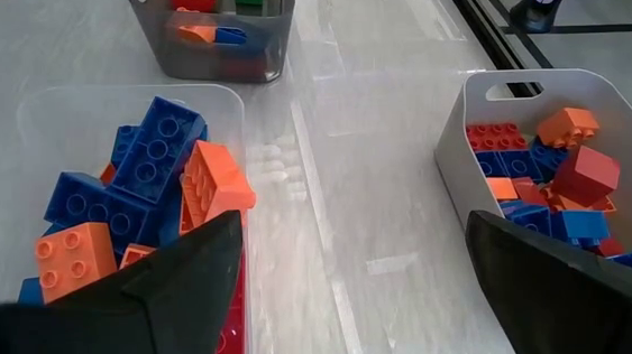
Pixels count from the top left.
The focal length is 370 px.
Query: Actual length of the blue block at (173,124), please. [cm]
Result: 6.5 cm.
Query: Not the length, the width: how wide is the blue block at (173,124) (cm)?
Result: 3.5 cm.
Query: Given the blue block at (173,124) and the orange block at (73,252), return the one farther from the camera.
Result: The blue block.
